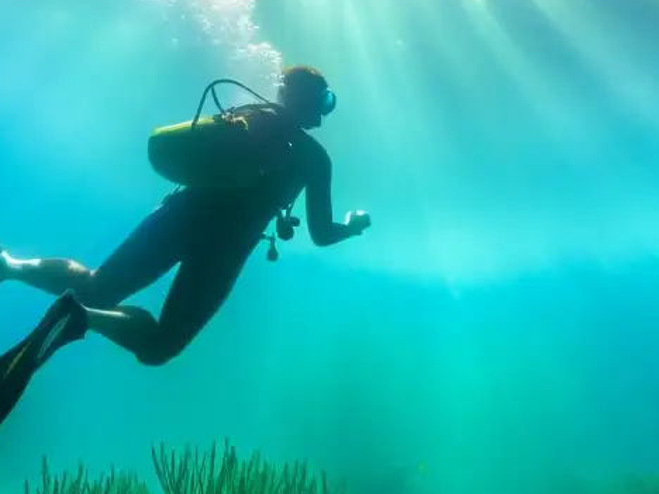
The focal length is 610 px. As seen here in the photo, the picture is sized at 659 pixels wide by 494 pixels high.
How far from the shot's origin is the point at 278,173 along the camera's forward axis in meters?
5.24

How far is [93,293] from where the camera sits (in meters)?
4.93

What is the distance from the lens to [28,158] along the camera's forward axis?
4244 centimetres

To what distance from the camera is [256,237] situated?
17.1 feet

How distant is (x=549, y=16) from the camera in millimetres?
17763

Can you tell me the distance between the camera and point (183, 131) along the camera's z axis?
445 cm

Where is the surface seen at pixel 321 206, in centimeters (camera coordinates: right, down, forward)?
(-11, -43, 576)

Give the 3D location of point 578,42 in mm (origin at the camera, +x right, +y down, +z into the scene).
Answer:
(7426, -6385, 19041)

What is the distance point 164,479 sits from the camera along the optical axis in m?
5.38

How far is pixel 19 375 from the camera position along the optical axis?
11.0 ft

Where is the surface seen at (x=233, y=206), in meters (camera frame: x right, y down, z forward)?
(-0.82, -0.37, 4.93)

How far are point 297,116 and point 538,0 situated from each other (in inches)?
559

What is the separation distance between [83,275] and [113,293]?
30 cm

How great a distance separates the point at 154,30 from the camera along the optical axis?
21.1 m
